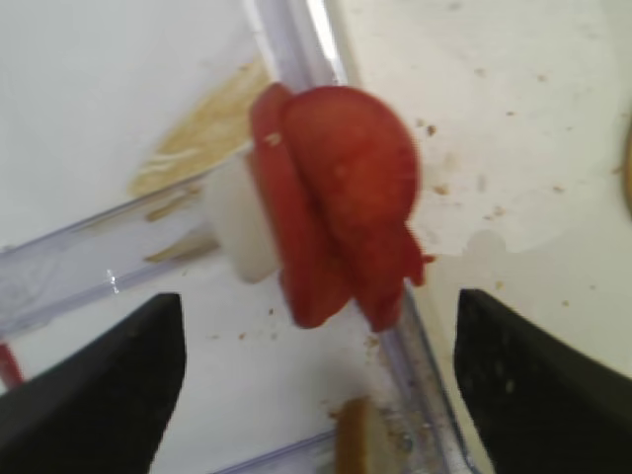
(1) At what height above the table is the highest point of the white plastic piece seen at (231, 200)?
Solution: approximately 6 cm
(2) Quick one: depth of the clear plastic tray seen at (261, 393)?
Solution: approximately 23 cm
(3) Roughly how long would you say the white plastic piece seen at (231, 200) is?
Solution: approximately 4 cm
